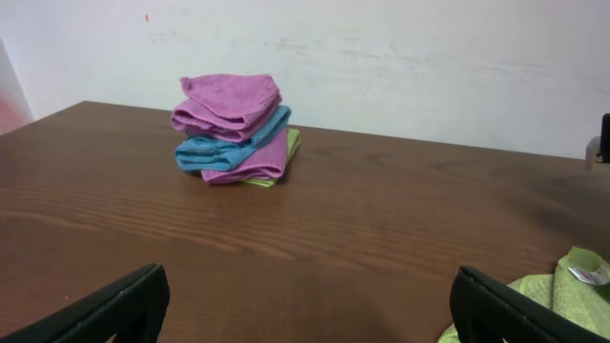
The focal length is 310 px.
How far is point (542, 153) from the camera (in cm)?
61.2
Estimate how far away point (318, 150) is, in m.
0.545
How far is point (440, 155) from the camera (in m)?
0.558
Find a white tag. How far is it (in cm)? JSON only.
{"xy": [596, 277], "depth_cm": 31.8}
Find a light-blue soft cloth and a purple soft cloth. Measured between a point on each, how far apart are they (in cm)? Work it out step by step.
Light-blue soft cloth: at (204, 152), depth ≈ 40.6 cm
Purple soft cloth: at (263, 166), depth ≈ 40.8 cm
Offset in the image plane ≈ 7.9 cm
Depth offset = 40.8 − 40.6 = 0.2 cm
Distance = √(offset in the image plane² + depth offset²) = √(7.9² + 0.2²) = 7.9 cm
